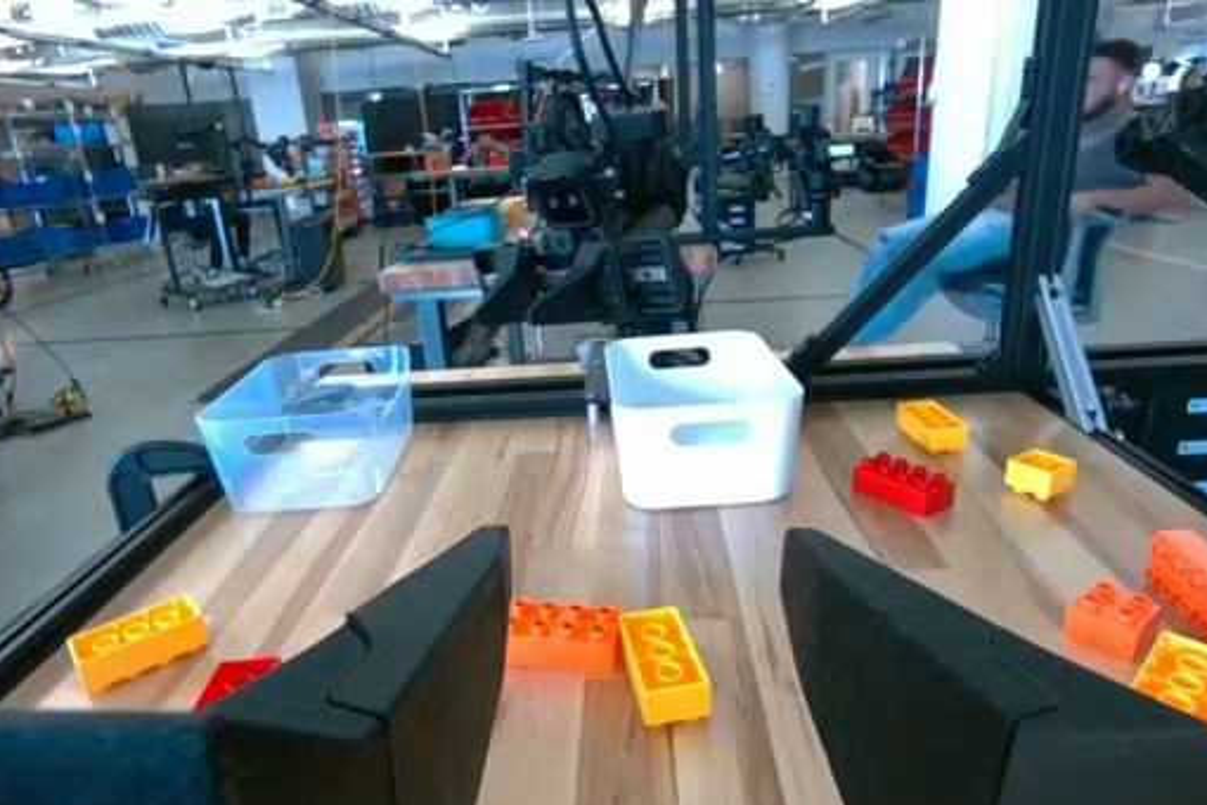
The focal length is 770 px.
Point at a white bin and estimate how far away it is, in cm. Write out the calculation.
Pixel: (704, 417)
Opposite edges: (614, 427), (800, 411)
Apparent size = sqrt((800 - 614)^2 + (427 - 411)^2) = 187 px
Real size ≈ 13.1 cm
Depth = focal length * real size / apparent size = 770 * 13.1 / 187 = 53.9 cm
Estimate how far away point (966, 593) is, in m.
0.444
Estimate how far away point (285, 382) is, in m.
0.725
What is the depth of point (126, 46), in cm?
417.7
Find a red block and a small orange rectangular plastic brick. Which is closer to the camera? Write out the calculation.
Red block: at (898, 481), depth ≈ 54.4 cm
Small orange rectangular plastic brick: at (566, 635), depth ≈ 40.2 cm
Depths: 40.2 < 54.4
Answer: small orange rectangular plastic brick
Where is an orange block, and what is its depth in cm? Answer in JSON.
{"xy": [1196, 578], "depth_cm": 40.0}
